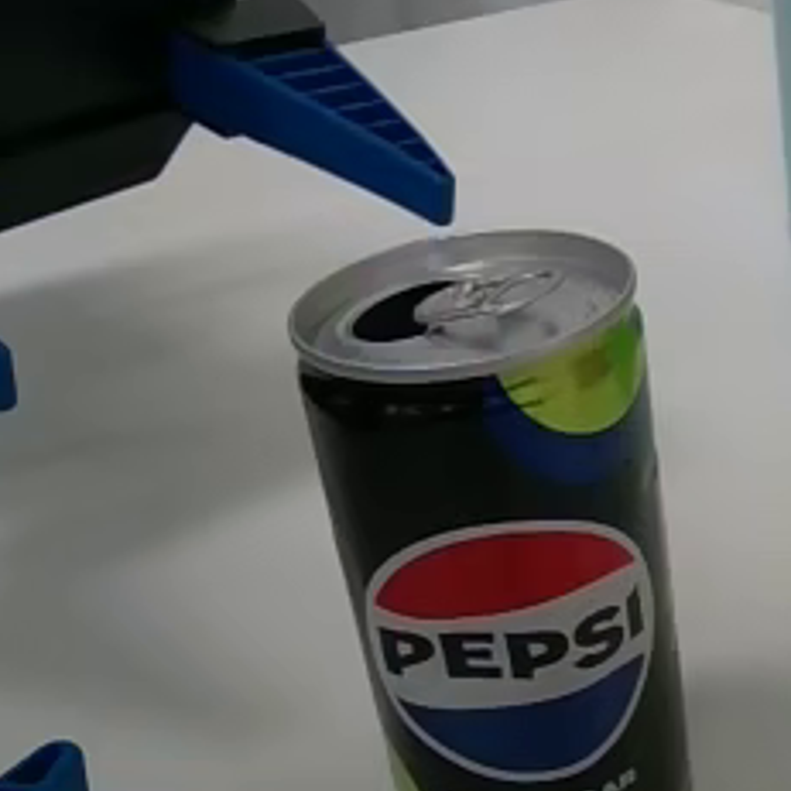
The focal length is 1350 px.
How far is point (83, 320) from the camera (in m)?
0.50
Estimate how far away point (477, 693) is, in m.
0.20
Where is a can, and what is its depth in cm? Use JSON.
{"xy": [487, 457], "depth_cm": 18.3}
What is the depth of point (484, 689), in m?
0.20
